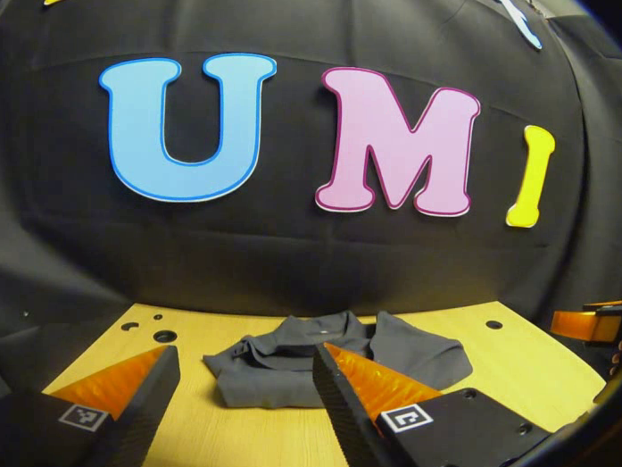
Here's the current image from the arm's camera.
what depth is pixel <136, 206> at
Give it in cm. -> approx. 48.0 centimetres
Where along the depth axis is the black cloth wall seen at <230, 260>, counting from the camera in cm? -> approx. 56.3 centimetres
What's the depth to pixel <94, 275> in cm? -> approx. 53.0 centimetres
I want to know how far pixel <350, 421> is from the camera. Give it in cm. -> approx. 8.4 centimetres
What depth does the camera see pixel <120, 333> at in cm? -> approx. 49.8 centimetres
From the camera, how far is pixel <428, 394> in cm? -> approx. 9.4 centimetres
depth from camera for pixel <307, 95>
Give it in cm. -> approx. 45.5 centimetres
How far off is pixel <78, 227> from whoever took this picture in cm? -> approx. 47.1 centimetres
